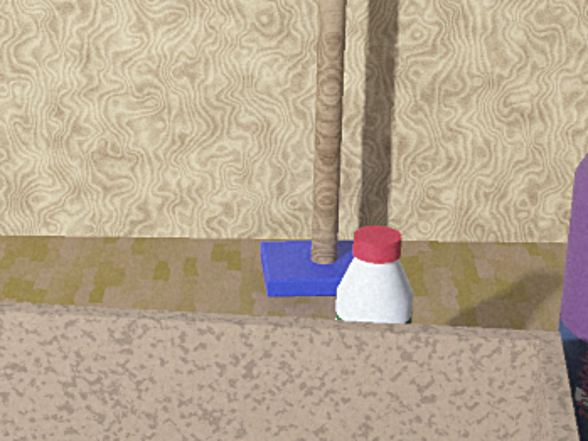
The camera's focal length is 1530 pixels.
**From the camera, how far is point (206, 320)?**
0.742 m

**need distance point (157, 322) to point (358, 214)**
0.533 m

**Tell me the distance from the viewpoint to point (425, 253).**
1.245 m

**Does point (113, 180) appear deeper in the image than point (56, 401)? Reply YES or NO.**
YES

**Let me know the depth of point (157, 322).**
0.742 m

